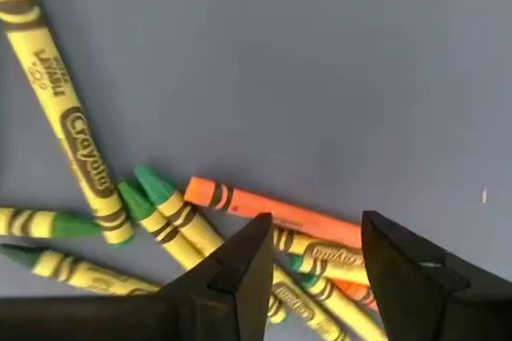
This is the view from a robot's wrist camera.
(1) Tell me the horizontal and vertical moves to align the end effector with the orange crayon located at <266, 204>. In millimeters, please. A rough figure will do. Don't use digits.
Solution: Left by seventeen millimetres, then up by six millimetres.
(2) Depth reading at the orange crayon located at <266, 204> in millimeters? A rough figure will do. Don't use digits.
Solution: One hundred ten millimetres.
